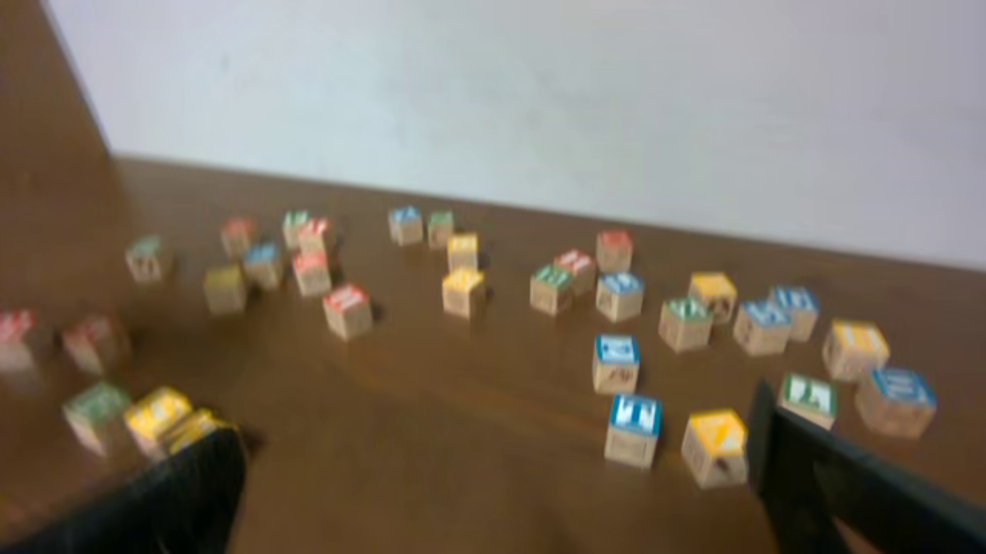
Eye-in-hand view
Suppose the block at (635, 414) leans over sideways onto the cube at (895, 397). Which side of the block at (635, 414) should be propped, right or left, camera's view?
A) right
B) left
A)
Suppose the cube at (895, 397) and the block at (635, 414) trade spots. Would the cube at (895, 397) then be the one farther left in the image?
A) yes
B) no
A)
